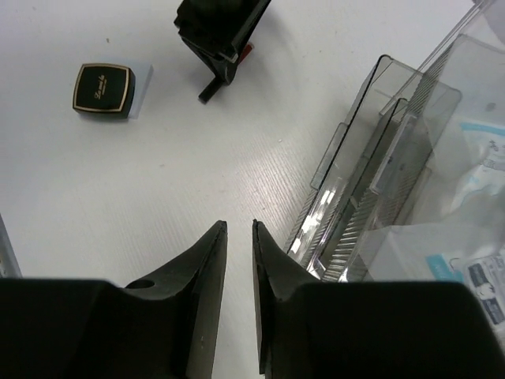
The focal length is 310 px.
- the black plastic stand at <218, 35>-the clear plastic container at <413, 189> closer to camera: The clear plastic container
